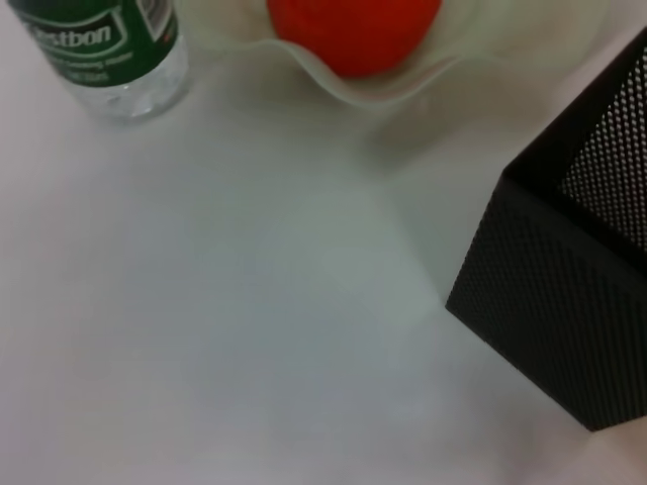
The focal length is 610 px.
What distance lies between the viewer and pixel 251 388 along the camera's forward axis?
0.796 feet

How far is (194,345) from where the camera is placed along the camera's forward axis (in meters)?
0.25

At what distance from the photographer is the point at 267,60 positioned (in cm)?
30.5

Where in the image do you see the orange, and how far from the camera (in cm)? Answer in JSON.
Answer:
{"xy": [354, 30], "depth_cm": 25.7}

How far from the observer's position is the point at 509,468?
22.8 cm

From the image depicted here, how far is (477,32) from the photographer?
0.30 meters

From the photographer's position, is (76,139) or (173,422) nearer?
(173,422)

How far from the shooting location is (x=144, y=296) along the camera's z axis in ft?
0.85

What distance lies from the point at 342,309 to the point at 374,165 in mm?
70

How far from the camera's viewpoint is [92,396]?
0.24m

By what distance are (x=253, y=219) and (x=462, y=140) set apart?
102 millimetres

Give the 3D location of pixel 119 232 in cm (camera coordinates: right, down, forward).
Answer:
(-9.3, -0.5, 27.1)

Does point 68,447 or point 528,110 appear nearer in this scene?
point 68,447

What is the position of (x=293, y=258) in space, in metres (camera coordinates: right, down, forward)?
(-0.016, 0.006, 0.263)

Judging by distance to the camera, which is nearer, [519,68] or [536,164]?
[536,164]

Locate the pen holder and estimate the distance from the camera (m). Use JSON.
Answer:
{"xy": [567, 292], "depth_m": 0.171}

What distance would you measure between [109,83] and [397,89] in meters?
0.13

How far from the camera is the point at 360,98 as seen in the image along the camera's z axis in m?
0.28

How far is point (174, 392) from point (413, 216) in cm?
12.4
